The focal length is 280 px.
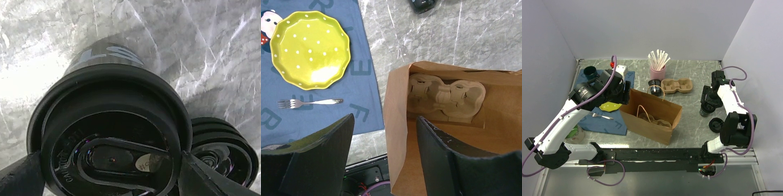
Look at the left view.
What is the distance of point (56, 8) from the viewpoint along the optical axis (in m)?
0.204

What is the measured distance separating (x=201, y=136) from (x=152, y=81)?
104 mm

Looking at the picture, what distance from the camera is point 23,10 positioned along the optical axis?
20.3cm

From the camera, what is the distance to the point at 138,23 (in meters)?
0.215

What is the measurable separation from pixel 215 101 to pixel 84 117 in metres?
0.162

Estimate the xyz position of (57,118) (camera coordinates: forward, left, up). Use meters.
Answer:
(0.127, 0.034, -0.009)

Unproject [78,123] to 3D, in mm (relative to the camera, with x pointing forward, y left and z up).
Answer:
(126, 24, -12)

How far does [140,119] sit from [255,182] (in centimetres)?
24.1

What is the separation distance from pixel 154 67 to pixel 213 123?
6.9 centimetres

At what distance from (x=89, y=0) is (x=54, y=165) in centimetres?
12.4

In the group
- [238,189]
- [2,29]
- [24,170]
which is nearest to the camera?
[238,189]

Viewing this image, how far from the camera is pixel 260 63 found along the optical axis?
24.0 centimetres

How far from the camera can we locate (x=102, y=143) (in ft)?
0.431

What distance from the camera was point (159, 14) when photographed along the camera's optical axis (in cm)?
21.3

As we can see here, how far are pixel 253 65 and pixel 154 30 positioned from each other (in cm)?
9.1

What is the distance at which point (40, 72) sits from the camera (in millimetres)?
226

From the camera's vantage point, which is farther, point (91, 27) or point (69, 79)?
point (91, 27)

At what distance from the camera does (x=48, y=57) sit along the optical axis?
0.220 meters

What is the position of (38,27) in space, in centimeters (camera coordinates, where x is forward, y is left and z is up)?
(20.9, 6.8, 5.2)

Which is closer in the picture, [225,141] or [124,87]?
[124,87]

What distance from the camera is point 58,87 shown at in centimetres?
13.1

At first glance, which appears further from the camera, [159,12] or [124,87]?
[159,12]

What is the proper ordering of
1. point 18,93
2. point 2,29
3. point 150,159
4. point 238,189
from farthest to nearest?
1. point 18,93
2. point 2,29
3. point 150,159
4. point 238,189
